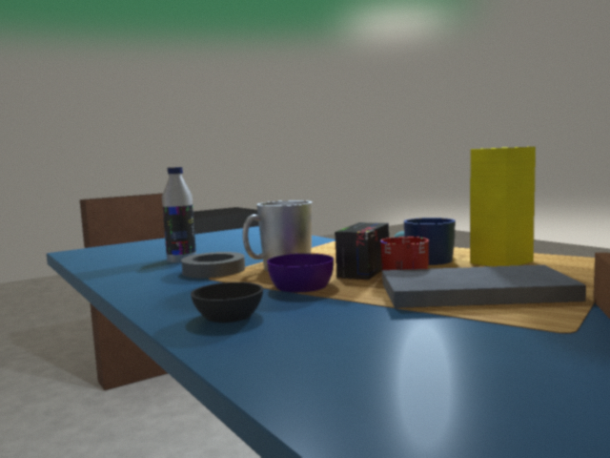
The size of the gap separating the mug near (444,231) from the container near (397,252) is 5.1 cm.
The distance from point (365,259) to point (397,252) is 5.3 cm.
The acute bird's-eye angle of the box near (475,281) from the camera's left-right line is 1°.
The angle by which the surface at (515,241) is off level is 90°.
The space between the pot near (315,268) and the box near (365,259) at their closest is 2.0 cm.
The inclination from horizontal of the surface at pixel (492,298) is 90°.
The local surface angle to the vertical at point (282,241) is 3°.
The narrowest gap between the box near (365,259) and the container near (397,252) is 1.0 cm.
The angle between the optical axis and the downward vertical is 82°.
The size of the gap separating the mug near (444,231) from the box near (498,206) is 2.8 cm.
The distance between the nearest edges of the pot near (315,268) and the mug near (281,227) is 4.5 cm.
